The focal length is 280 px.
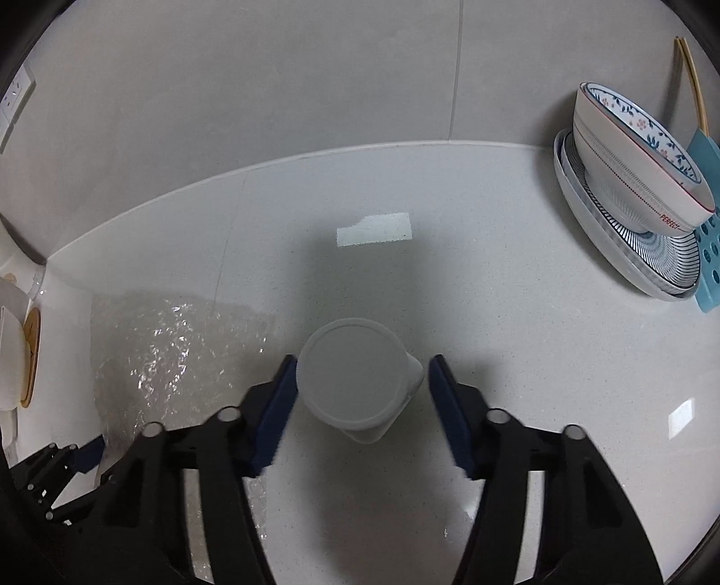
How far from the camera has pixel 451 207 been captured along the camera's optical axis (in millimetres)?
186

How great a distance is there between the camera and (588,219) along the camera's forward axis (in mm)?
138

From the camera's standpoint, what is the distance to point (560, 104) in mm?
161

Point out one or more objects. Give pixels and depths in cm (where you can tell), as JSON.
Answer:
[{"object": "blue utensil holder", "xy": [705, 252]}, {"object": "white bottle", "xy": [351, 373], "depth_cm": 8.2}]

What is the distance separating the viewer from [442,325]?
152mm

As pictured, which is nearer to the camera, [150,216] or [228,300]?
[228,300]

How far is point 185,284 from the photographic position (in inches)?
7.10

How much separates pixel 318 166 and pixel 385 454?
217mm

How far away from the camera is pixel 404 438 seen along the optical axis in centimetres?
12.9

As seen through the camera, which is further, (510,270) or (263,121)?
(263,121)

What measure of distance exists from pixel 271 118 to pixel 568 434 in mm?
263

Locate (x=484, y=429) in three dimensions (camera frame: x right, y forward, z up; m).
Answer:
(0.036, 0.072, -0.041)

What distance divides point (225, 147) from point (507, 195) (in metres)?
0.244

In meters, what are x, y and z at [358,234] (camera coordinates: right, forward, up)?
(-0.005, 0.183, 0.039)

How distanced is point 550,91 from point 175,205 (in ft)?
1.216

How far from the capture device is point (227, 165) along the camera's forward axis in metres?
0.221

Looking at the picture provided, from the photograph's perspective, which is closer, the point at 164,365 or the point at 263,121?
the point at 164,365

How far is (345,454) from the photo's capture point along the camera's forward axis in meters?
0.128
